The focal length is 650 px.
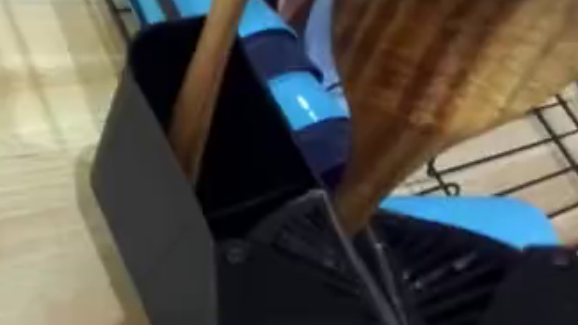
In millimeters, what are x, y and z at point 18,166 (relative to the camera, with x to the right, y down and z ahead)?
(-142, 2, 327)

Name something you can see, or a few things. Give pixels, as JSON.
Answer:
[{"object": "brown wooden spoon", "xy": [486, 7]}]

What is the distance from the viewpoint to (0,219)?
1.010 feet

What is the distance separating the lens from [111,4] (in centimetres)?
41.1

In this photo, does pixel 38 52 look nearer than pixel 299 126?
No

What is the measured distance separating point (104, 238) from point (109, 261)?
0.013m

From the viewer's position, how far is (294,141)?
0.254m

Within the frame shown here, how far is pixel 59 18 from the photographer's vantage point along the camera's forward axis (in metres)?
0.387

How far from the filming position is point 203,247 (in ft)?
0.734

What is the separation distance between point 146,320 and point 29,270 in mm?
63

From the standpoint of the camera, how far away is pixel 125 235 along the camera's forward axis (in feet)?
0.904

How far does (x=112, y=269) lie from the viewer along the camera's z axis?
1.064 ft

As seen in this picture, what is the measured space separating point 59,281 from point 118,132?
97 mm

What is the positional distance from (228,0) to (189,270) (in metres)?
0.102

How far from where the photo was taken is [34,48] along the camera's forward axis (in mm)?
367

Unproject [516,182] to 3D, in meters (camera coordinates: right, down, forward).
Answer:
(0.170, 0.015, 0.519)

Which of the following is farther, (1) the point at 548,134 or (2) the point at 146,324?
(1) the point at 548,134

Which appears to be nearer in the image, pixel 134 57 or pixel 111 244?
pixel 134 57
